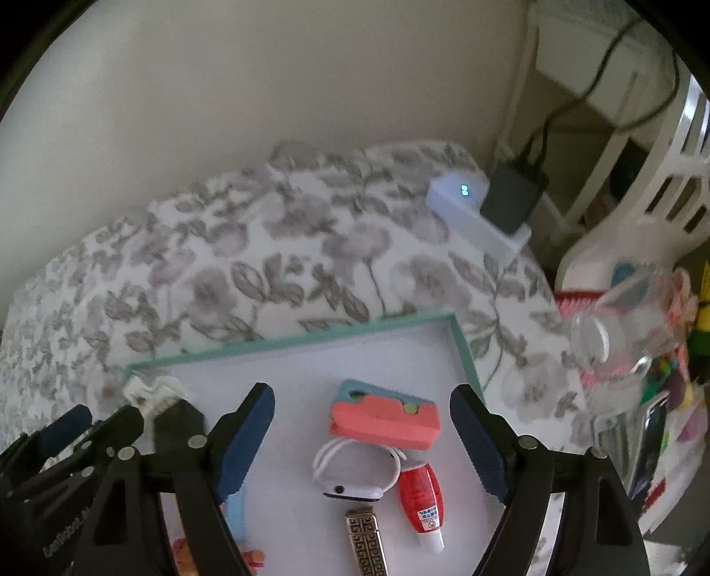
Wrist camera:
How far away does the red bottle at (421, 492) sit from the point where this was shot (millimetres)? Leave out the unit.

150

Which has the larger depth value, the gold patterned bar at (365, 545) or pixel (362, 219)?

pixel (362, 219)

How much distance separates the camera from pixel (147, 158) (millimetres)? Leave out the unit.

282

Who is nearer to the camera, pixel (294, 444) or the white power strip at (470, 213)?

pixel (294, 444)

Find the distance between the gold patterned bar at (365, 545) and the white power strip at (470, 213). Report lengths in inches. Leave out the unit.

11.8

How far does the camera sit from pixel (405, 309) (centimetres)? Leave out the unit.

23.2

